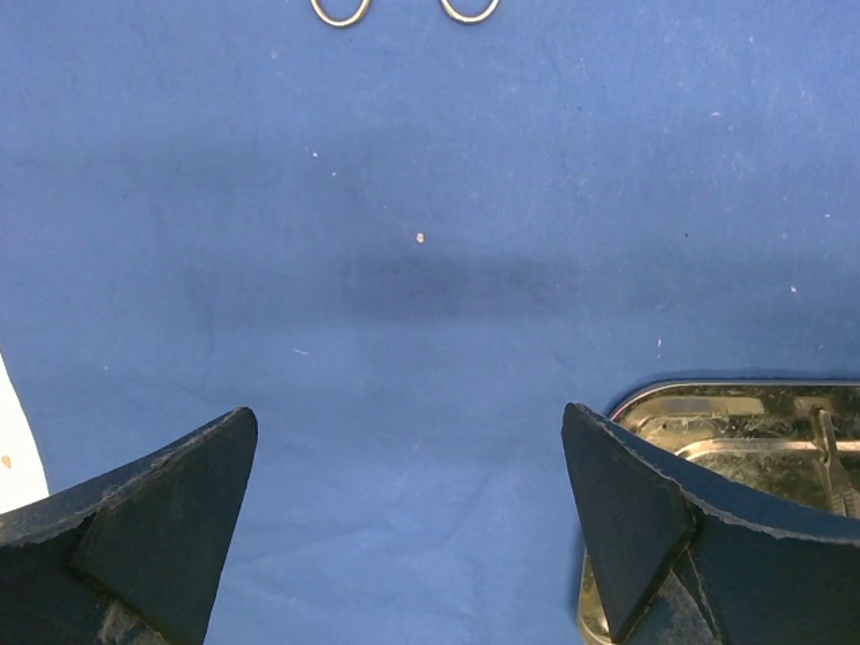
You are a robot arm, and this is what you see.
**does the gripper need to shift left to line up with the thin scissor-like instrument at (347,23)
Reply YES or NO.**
YES

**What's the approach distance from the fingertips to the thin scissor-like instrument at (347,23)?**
Approximately 133 mm.

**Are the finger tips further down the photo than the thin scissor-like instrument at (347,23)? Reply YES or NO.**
YES.

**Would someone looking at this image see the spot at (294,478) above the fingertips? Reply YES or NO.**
NO.

